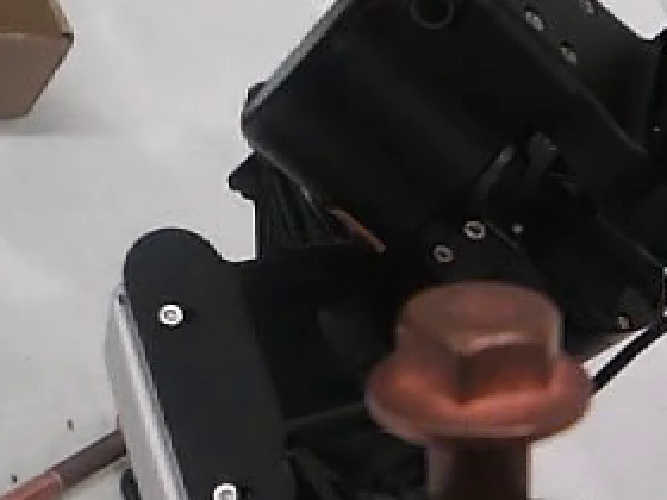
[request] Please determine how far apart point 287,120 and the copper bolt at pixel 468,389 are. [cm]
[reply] roughly 14.3 centimetres
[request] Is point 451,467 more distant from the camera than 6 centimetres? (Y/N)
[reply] Y
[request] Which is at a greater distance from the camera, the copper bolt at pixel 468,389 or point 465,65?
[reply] Point 465,65 is farther.
